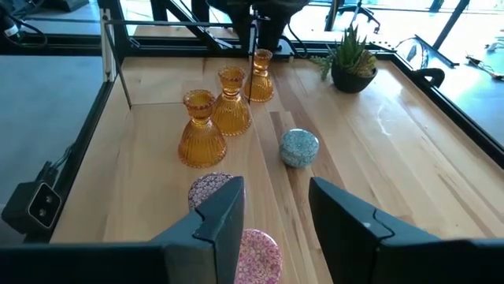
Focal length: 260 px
**Question:** How far left or right should I steer the arm to line up with the pale blue holder located at (300, 145)? Use a full sentence.
**Answer:** In the left-right direction, the pale blue holder located at (300, 145) is displaced from the claw by 5.8 cm right.

**Question:** In the left-right direction, how far is the pink patterned holder located at (260, 259) from the fingers? Use a full sentence.
**Answer:** The horizontal offset in the image from the tool tip to the pink patterned holder located at (260, 259) is 0.8 cm left.

**Question:** How far must the end effector move forward until its tips are level with the pink patterned holder located at (260, 259)? Use a full sentence.
**Answer:** The remaining forward travel before the fingers are even with the pink patterned holder located at (260, 259) is 8.4 cm.

**Question:** how far away is the pale blue holder located at (300, 145) from the camera in this shot
Use a full sentence.
**Answer:** The camera sees the pale blue holder located at (300, 145) at a depth of 40.3 cm.

**Question:** Find the gripper-frame vertical offset from the pointing axis to the pink patterned holder located at (260, 259). Use a full sentence.
**Answer:** To line the gripper up with the pink patterned holder located at (260, 259) in its own frame, it must move 12.7 cm down.

